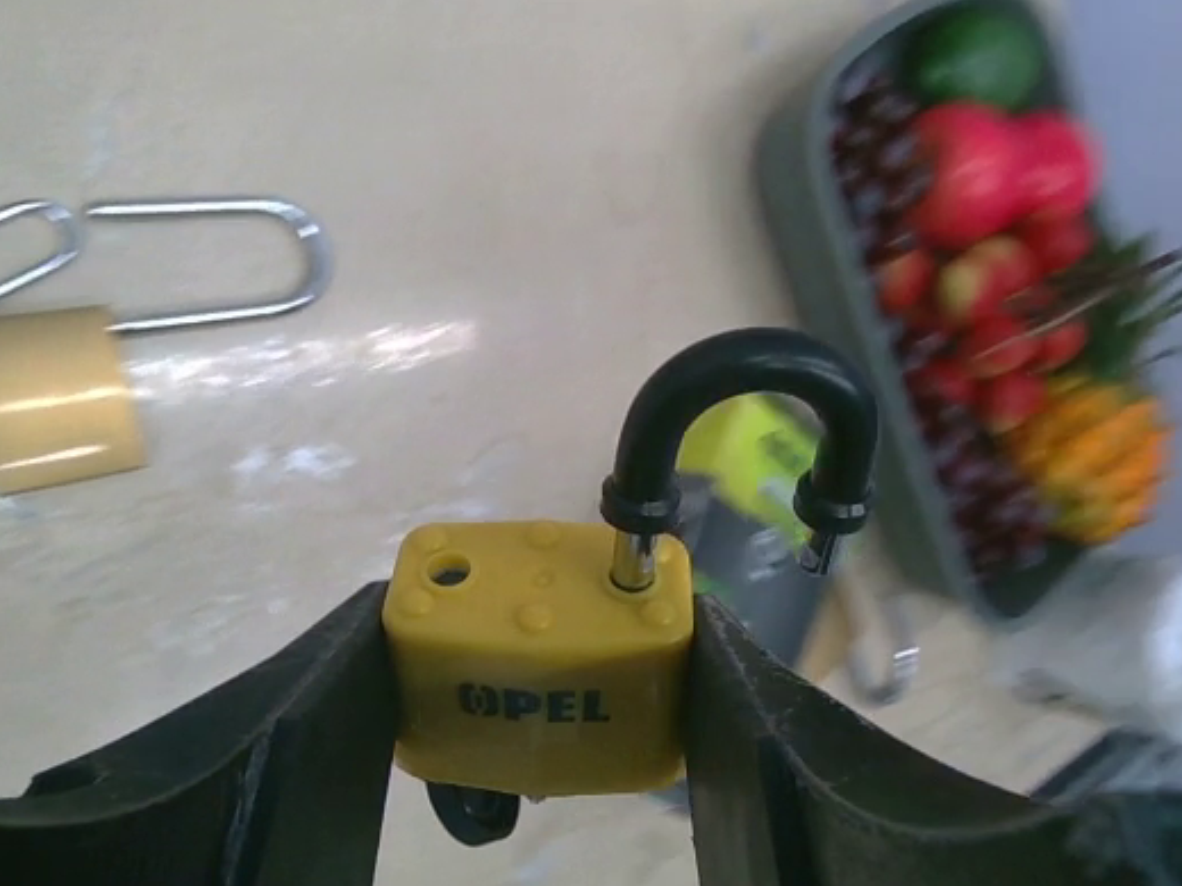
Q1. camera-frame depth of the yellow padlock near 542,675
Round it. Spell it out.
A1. Twelve centimetres

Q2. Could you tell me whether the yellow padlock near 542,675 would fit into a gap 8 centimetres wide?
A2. Yes

